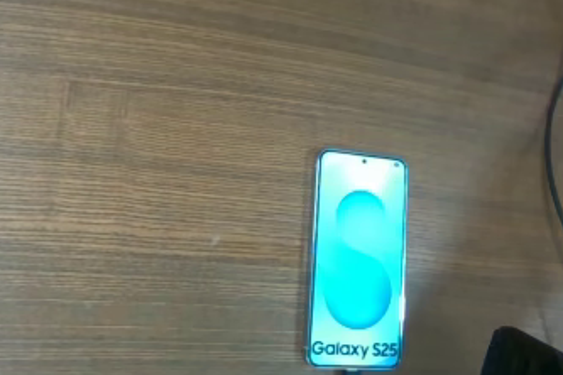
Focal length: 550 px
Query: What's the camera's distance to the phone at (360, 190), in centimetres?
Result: Somewhere near 38.3 cm.
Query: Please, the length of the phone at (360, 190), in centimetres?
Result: Around 14.6 cm, longest side.
